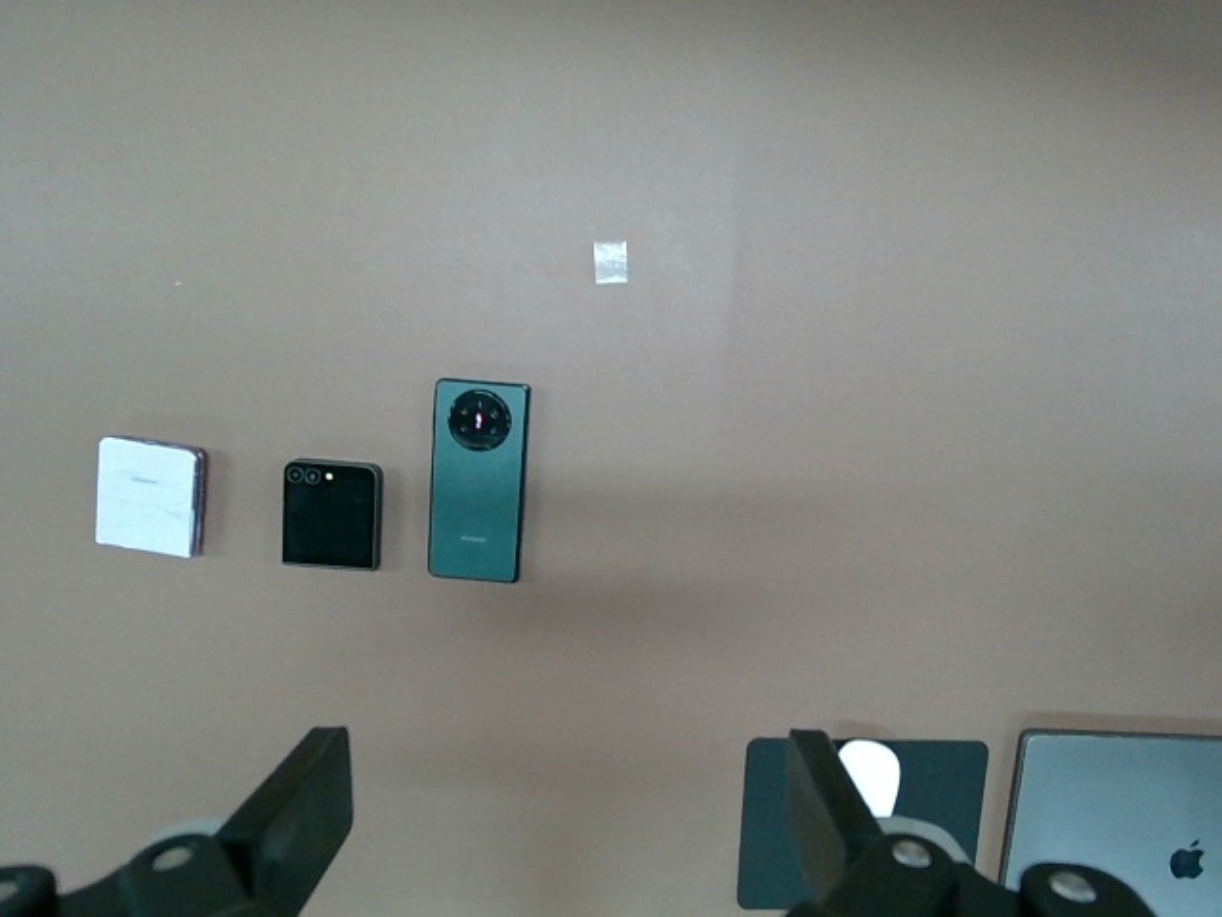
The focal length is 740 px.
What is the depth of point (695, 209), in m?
0.55
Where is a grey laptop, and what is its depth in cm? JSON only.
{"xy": [1127, 803], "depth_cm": 63.2}
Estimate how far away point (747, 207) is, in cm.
54.6
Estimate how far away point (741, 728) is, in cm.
61.7
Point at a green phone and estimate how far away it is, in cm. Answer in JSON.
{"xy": [482, 419], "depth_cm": 56.2}
